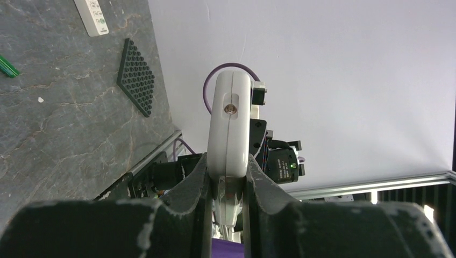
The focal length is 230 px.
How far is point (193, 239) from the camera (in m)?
0.06
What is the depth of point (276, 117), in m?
0.80
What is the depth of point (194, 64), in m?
0.77
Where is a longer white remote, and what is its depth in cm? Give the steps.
Pixel: (94, 17)
Edges: (82, 20), (101, 12)
Apparent size = sqrt((101 - 82)^2 + (20 - 12)^2) = 21 px
Actual size ≈ 3.4 cm
Distance from the camera = focal length * actual size / apparent size = 230 * 3.4 / 21 = 37.2 cm
